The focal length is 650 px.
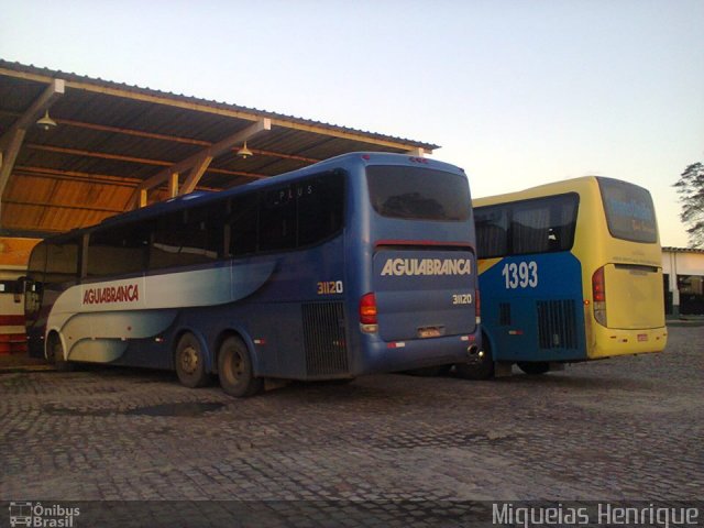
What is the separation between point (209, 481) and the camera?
5.04 meters

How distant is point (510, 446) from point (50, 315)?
1137 cm

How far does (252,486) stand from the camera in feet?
16.1

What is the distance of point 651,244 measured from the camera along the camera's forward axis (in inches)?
432

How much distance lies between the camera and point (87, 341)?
1285 centimetres

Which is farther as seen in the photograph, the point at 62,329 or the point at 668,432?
the point at 62,329

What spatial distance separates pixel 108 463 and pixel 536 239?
766cm

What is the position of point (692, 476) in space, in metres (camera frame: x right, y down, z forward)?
(2.69, 1.68, 5.16)

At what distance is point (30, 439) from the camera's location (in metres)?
6.54

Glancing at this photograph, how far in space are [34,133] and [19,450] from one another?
13973 millimetres

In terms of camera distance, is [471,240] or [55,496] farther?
[471,240]

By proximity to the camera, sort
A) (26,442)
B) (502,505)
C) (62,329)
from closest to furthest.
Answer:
(502,505) < (26,442) < (62,329)

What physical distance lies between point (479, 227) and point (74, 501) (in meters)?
8.84

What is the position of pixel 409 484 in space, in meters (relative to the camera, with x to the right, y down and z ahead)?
(0.44, 1.66, 4.91)

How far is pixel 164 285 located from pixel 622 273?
292 inches

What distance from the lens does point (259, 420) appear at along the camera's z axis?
25.1ft

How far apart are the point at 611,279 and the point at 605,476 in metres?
5.46

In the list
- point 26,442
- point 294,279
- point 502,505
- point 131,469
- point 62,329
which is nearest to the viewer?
point 502,505

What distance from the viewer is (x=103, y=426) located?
23.9 ft

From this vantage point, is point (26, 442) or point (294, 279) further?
point (294, 279)

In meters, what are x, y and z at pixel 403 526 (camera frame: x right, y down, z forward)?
(0.32, 1.63, 4.06)

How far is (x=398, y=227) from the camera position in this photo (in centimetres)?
832

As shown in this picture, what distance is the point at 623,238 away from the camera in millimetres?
10359
